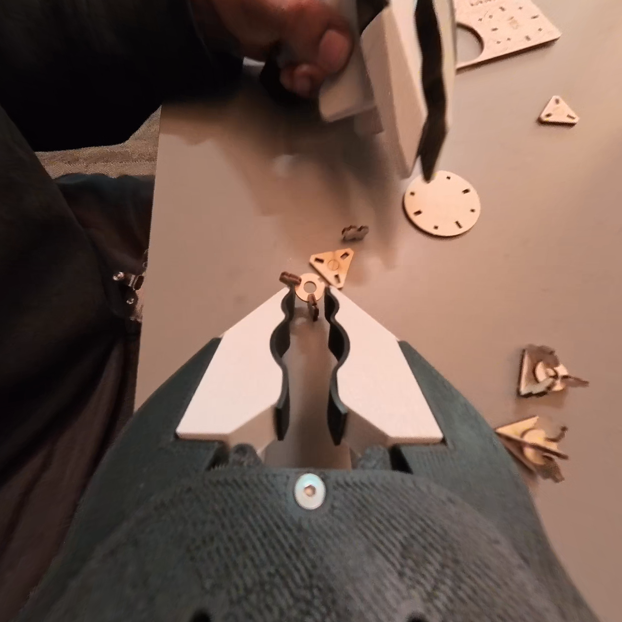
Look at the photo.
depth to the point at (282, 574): 40 mm
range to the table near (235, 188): 191 mm
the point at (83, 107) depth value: 212 mm
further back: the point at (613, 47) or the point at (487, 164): the point at (613, 47)
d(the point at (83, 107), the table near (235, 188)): 152 mm
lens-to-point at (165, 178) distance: 193 mm
